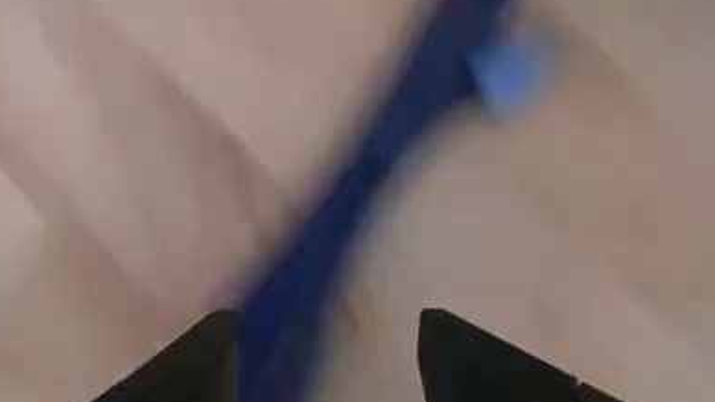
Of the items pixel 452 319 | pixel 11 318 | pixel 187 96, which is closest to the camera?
pixel 452 319

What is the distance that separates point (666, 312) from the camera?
6.76 inches

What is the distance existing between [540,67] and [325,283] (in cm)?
9.0

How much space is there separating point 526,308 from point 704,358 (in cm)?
5.0

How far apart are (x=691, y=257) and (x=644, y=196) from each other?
0.82 inches

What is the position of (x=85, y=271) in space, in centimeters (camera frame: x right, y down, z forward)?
(-7.4, 1.9, 15.2)

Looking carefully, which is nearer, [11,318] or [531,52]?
[11,318]

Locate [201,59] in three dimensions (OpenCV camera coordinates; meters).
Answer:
(-0.045, -0.041, 0.171)

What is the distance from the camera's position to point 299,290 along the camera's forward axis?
0.517 ft

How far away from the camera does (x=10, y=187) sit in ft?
0.507

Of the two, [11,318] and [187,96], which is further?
[187,96]

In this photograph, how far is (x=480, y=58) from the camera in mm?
181

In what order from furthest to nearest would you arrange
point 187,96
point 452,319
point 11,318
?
1. point 187,96
2. point 11,318
3. point 452,319

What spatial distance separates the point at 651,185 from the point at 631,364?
0.050 metres

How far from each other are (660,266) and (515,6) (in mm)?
85

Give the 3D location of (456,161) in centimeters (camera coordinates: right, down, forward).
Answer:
(2.7, -1.1, 17.4)

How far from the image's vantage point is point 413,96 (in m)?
0.176

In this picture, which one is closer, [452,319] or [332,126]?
[452,319]

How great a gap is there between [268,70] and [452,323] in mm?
101

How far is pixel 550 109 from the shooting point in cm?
18.1

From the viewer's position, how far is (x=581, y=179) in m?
0.177

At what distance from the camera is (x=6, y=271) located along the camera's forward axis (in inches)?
5.89

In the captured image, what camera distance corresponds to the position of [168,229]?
0.158 metres
